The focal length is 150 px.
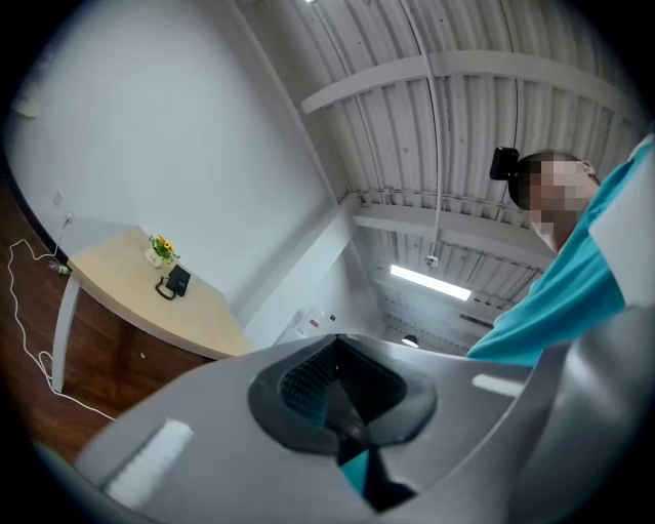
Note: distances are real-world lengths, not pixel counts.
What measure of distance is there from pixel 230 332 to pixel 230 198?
1052 millimetres

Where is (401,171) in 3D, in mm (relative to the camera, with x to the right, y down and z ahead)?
(798, -981, 1444)

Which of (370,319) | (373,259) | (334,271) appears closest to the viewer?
(334,271)

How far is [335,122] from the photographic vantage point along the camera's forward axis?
4.485 feet

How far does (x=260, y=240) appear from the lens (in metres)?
1.465

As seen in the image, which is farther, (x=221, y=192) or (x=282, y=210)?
(x=282, y=210)

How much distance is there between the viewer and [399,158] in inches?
52.50

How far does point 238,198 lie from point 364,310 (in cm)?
365.5

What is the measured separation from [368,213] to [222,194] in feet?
5.428

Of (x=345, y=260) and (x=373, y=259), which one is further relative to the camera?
(x=373, y=259)

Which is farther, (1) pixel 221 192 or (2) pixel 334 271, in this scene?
(2) pixel 334 271

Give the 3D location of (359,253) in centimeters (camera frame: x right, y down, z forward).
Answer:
(57.3, -14.8, 275.5)

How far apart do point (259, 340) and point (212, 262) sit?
0.933m

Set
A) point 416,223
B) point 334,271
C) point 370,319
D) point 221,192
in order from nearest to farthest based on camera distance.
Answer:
point 221,192
point 416,223
point 334,271
point 370,319

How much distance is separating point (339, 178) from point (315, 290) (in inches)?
63.53

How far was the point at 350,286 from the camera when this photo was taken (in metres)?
3.017

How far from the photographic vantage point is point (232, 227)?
1.229 metres

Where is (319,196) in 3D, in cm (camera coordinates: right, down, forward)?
(-10.3, -81.4, 183.1)

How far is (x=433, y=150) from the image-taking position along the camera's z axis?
1.067m

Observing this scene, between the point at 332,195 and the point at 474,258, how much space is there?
2071mm

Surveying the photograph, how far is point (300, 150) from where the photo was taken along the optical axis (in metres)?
1.447

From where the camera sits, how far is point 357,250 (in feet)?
8.790

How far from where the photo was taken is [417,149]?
1.148m
